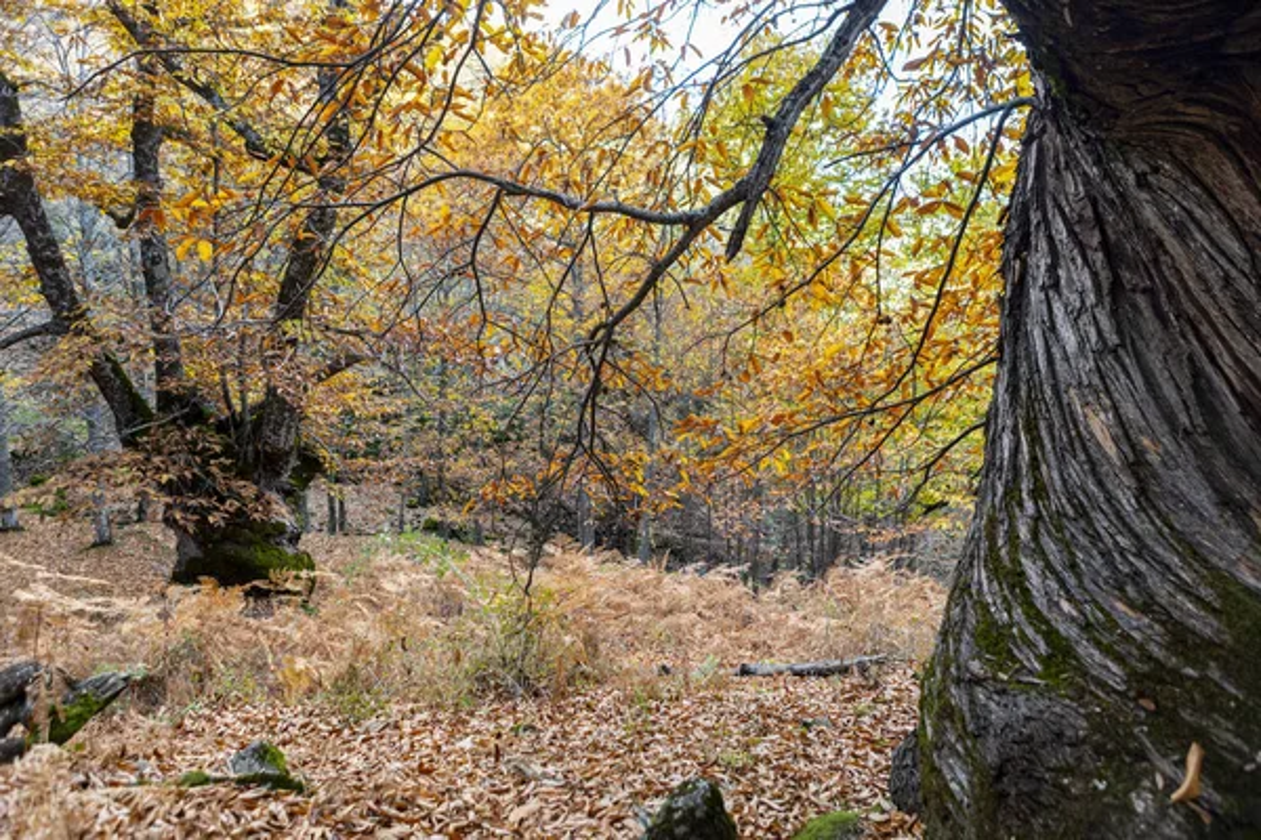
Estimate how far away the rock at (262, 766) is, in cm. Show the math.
Edges: (228, 771), (303, 782)
Actual size ≈ 36.6 cm
Apparent size = √((303 − 228)² + (782 − 771)²) = 76 px
Focal length ≈ 670 px
Depth = focal length × actual size ÷ apparent size = 670 × 36.6 ÷ 76 = 322.7 cm
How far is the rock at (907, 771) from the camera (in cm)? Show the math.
Edges: (909, 731), (913, 814)
Actual size ≈ 35.5 cm
Apparent size = √((913 − 909)² + (814 − 731)²) = 83 px
Depth = focal length × actual size ÷ apparent size = 670 × 35.5 ÷ 83 = 286.6 cm
